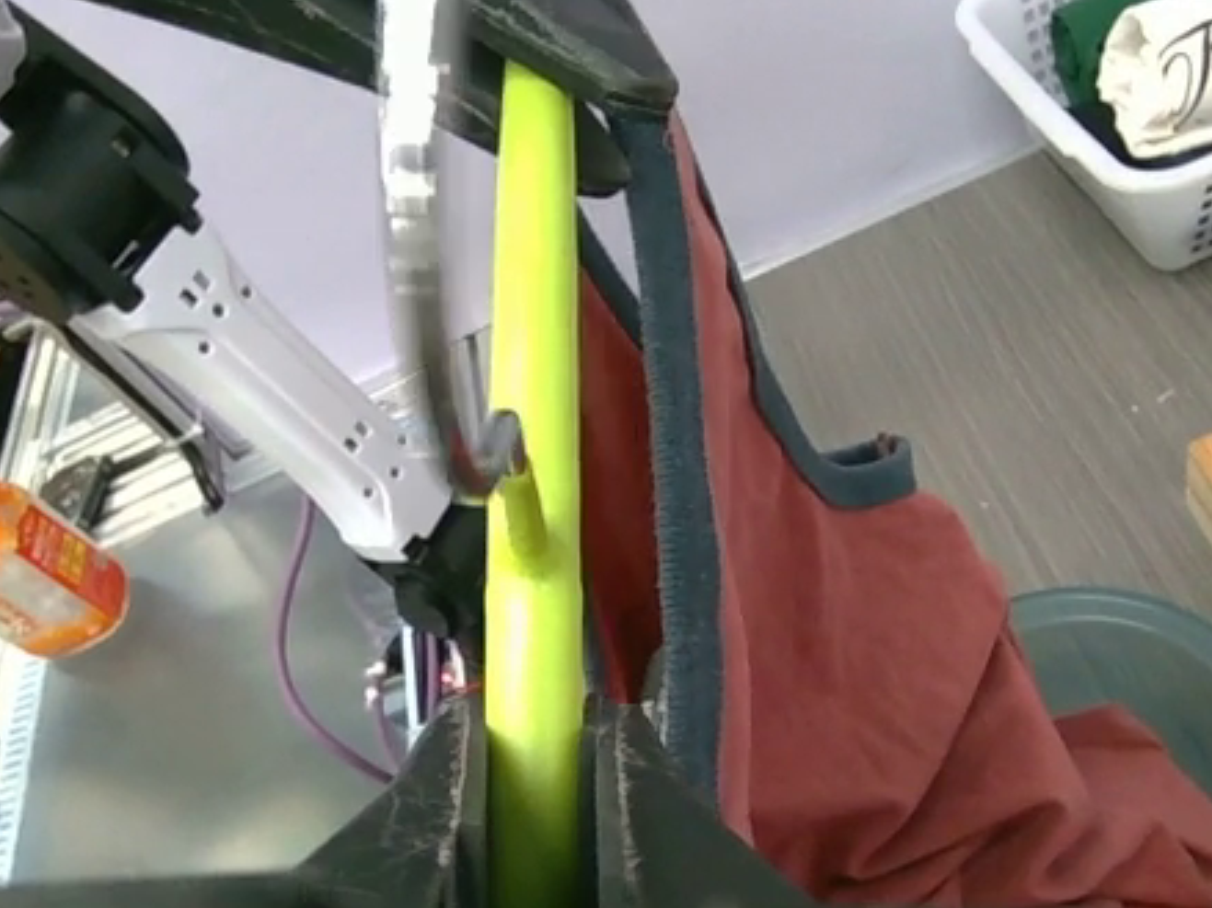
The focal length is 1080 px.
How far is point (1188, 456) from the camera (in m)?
0.544
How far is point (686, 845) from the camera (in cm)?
9.0
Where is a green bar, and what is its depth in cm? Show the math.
Pixel: (531, 578)
Opposite edges: (486, 661), (580, 660)
Size in pixels = sqrt((580 - 486)**2 + (661 - 660)**2) = 94 px
Real size ~ 1.1 cm
Distance from the camera = focal length * real size / size in pixels = 1080 * 1.1 / 94 = 12.6 cm
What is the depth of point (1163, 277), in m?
0.663
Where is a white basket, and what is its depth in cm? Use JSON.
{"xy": [1183, 213], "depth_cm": 60.5}
